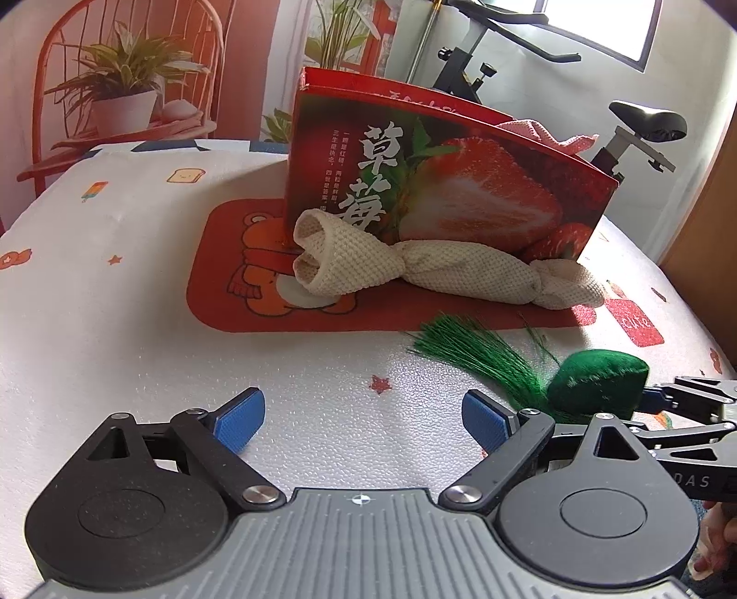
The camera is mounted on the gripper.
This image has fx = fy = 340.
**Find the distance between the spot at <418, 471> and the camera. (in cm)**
16.0 cm.

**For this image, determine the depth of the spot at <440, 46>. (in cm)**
114.0 cm.

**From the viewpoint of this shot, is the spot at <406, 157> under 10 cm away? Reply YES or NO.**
NO.

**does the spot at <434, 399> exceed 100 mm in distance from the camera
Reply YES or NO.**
YES.

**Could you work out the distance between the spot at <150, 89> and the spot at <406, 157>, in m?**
0.626 m.

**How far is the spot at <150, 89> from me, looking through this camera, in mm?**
487 mm.

